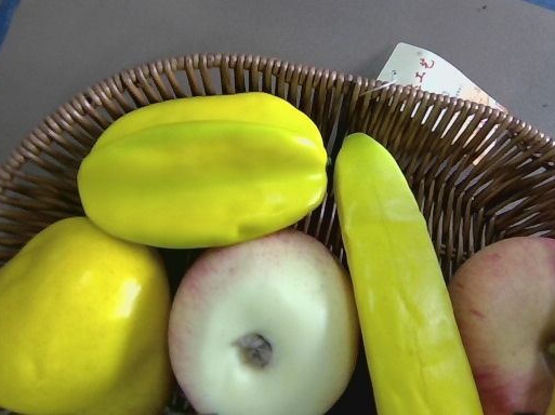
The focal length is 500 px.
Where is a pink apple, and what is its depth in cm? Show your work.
Pixel: (265, 336)
Endpoints: (170, 322), (357, 322)
Span in pixels = 357 - 170 = 187 px
True span ≈ 7.0 cm
Depth = focal length * true span / span in pixels = 500 * 7.0 / 187 = 18.7 cm
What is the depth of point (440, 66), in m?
0.267
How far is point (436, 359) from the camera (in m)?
0.169
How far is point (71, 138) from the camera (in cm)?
22.3
